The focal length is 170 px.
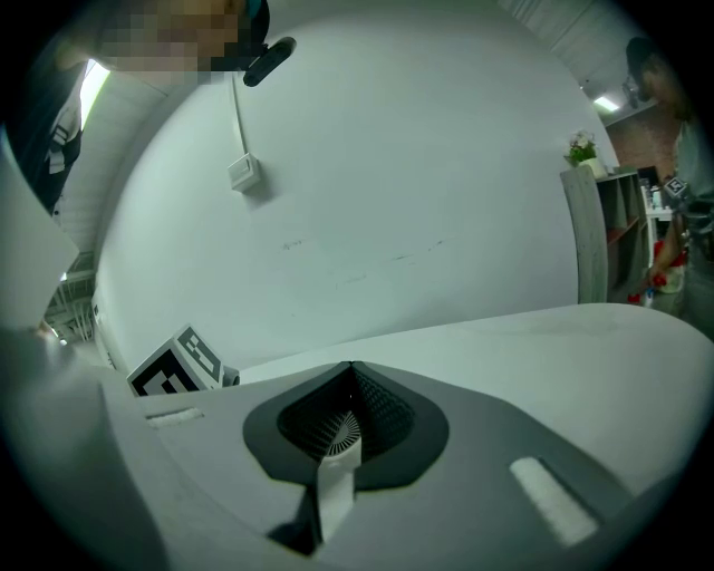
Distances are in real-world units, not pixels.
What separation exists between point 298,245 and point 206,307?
1.479ft

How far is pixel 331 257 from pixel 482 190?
0.436 m

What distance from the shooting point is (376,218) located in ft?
1.292

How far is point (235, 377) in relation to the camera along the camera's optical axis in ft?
0.493

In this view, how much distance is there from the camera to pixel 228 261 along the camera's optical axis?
0.459 meters

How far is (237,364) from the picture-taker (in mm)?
528

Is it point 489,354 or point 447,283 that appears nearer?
point 489,354

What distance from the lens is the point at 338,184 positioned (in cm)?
38.8

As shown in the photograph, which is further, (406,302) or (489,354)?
(406,302)

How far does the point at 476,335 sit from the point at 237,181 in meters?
0.693

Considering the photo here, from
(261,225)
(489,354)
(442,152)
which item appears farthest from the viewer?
(261,225)

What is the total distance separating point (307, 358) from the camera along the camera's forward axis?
42.9 centimetres

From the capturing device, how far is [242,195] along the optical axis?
0.417 m

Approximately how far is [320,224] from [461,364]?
432mm

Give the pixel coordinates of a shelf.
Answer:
[597, 229]

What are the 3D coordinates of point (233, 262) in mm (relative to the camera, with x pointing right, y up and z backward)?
(-383, 67, -457)

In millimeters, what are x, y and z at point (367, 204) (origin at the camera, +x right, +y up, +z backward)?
(27, 194, -390)

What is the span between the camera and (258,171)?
38.8cm
